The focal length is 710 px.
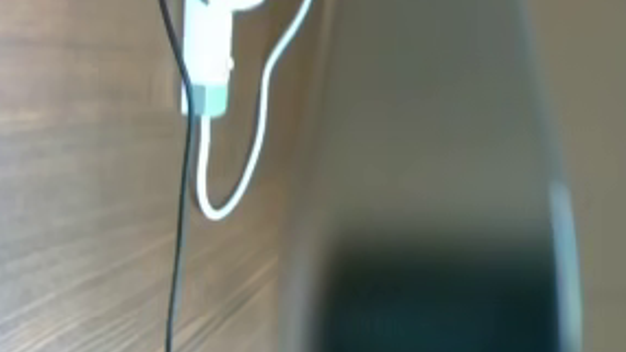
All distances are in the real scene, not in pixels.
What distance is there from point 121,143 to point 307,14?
0.44m

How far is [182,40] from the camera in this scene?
2.091ft

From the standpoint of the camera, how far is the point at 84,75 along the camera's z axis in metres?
0.51

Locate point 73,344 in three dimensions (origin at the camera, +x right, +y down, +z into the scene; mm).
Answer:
(-170, 121, 547)

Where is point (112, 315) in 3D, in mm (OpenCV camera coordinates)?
(-155, 110, 593)

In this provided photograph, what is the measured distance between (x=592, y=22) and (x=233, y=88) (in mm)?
492

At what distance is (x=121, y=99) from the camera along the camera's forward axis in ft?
1.83

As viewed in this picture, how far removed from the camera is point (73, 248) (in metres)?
0.53

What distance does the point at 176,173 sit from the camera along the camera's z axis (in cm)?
65.8

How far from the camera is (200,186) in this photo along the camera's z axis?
2.310 ft

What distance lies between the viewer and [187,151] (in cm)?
67.4

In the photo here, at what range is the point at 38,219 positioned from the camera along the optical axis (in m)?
0.49

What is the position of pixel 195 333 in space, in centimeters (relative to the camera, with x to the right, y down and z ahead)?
(-11.5, 15.9, 74.8)

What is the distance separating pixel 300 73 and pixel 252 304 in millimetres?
306

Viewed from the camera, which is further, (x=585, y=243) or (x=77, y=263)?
(x=585, y=243)

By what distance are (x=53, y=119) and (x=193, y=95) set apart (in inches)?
7.11

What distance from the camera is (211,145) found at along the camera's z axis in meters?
0.72

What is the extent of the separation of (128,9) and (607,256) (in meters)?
0.73

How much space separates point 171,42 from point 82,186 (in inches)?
6.10
